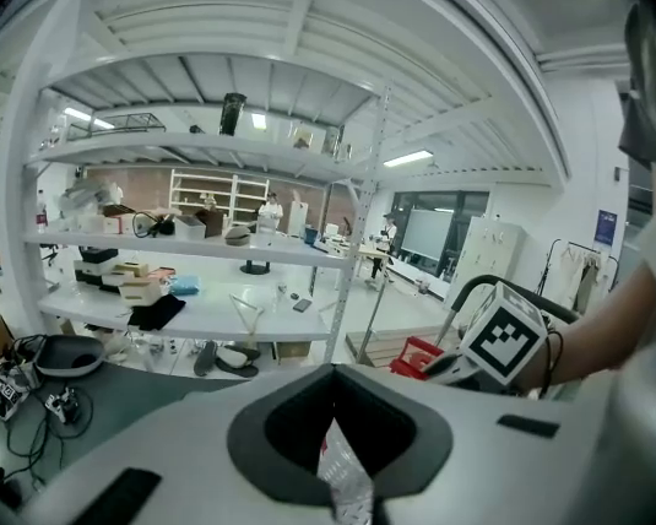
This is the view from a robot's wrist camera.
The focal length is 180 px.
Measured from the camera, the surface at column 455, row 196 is 3.78 m away.
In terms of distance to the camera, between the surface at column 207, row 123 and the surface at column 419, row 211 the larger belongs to the surface at column 419, row 211.
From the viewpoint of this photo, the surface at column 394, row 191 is 5.21 m away.
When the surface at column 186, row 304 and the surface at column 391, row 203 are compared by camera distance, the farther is the surface at column 391, row 203.
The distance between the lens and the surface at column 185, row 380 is 0.72 m.
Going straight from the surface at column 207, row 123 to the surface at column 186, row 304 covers 4.16 m.
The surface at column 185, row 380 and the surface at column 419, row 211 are 5.60 m apart.
